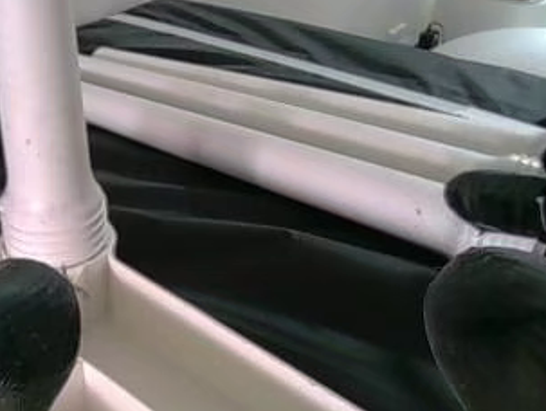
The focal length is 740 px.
Measured from the camera, point (x=464, y=208) is 14.5 inches away.
Measured from the camera, point (x=139, y=8) is 30.8 inches away.
Measured from the camera, point (x=15, y=163) is 12.0 inches away.
Measured from the camera, point (x=238, y=136) is 17.7 inches away.
Measured from the camera, point (x=184, y=148) is 18.5 inches away.
Measured from the camera, point (x=24, y=18) is 11.1 inches away.
A straight line from point (x=238, y=136) to point (x=184, y=148) would be 1.6 inches long.
